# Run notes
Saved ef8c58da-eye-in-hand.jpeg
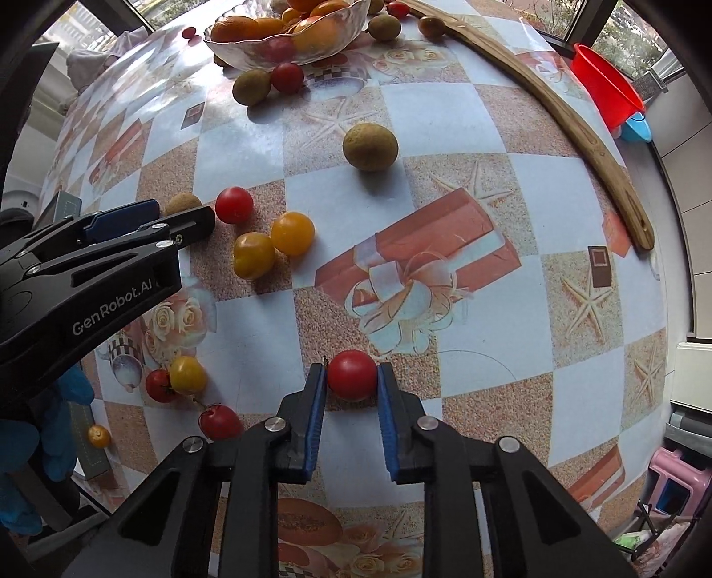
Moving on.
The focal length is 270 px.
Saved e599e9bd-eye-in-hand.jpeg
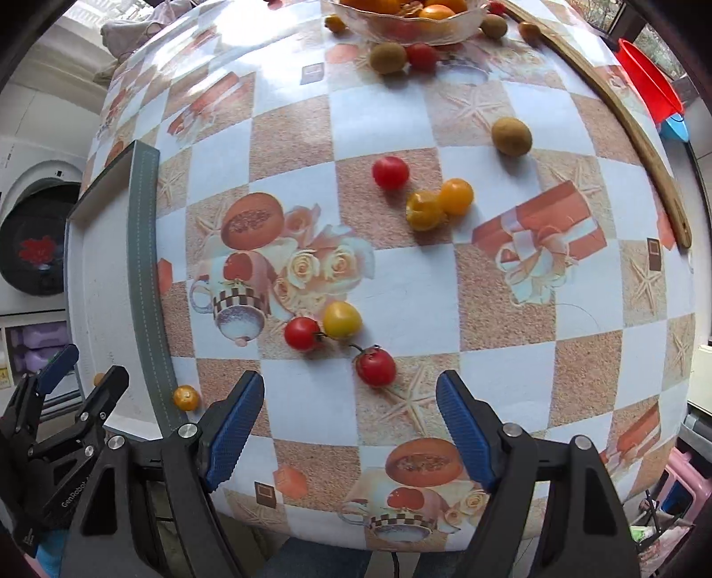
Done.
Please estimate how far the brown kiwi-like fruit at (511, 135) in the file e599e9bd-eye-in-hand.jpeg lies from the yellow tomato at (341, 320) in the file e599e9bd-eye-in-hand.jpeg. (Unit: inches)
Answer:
roughly 5.9 in
